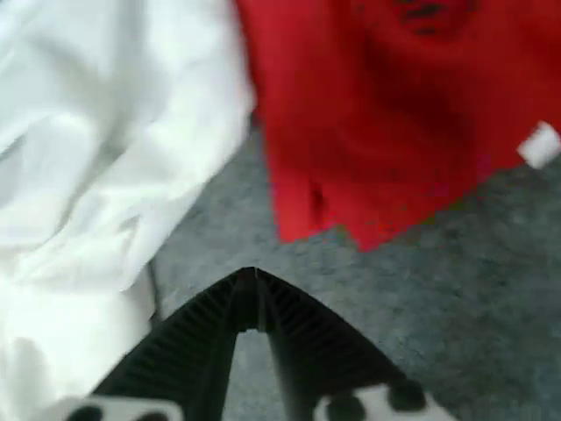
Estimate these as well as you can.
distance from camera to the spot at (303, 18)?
roughly 159mm

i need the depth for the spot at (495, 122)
roughly 169mm

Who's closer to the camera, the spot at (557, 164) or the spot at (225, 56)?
the spot at (225, 56)

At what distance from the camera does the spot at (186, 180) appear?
roughly 157mm

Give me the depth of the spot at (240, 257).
roughly 192mm

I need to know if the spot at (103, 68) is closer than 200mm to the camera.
yes

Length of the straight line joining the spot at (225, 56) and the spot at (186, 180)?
roughly 49mm

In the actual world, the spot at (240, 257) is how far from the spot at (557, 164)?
roughly 151mm

